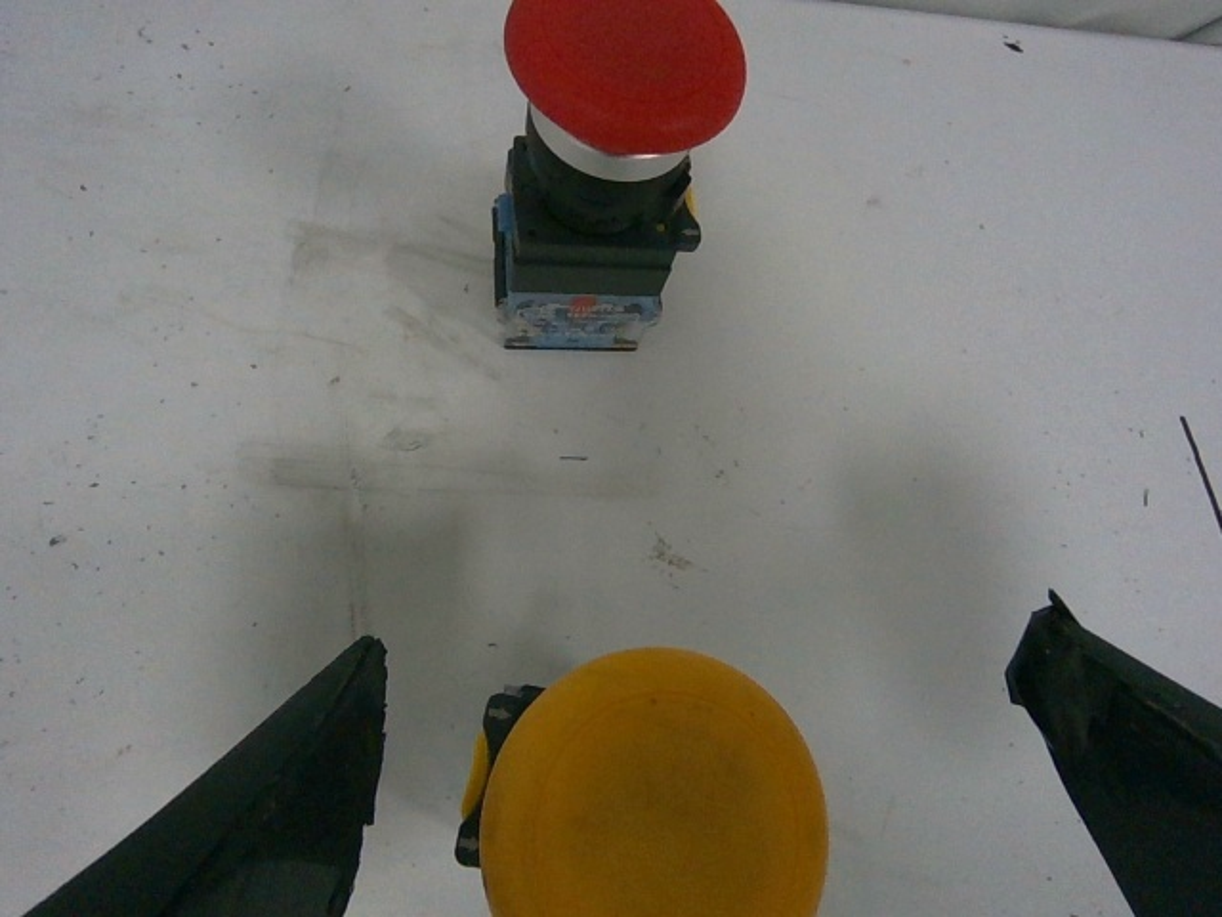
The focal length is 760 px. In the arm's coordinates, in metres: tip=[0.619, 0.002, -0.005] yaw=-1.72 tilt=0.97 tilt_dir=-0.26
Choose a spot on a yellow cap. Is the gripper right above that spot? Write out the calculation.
Yellow cap: pixel (655, 791)
Going straight down, the gripper lands at: (672, 638)
Offset right in the picture ≈ -0.005 m
Offset up in the picture ≈ -0.019 m
Picture right, in the arm's axes = (cos(yaw), sin(yaw)) = (cos(-1.72), sin(-1.72)) = (-0.149, -0.989)
Picture up, in the arm's axes = (-sin(yaw), cos(yaw)) = (0.989, -0.149)
Move = offset right × picture right + offset up × picture up = -0.005 × (-0.149, -0.989) + (-0.019) × (0.989, -0.149) = (-0.018, 0.008) m
Target = tip + move = (0.619, 0.002) + (-0.018, 0.008) = (0.601, 0.010) m
Length of the move = √((-0.018)² + 0.008²) = 0.01970 m
Lined up (within 0.02 m)? 0.01970 < 0.02, so yes
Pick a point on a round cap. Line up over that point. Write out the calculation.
Round cap: pixel (642, 77)
Going straight down, the gripper lands at: (672, 638)
Offset right in the picture ≈ -0.008 m
Offset up in the picture ≈ 0.081 m
Picture right, in the arm's axes = (cos(yaw), sin(yaw)) = (cos(-1.72), sin(-1.72)) = (-0.149, -0.989)
Picture up, in the arm's axes = (-sin(yaw), cos(yaw)) = (0.989, -0.149)
Move = offset right × picture right + offset up × picture up = -0.008 × (-0.149, -0.989) + 0.081 × (0.989, -0.149) = (0.081, -0.004) m
Target = tip + move = (0.619, 0.002) + (0.081, -0.004) = (0.700, -0.002) m
Length of the move = √(0.081² + (-0.004)²) = 0.081 m
Lined up to begin with (within 0.02 m)? 0.081 ≥ 0.02, so no
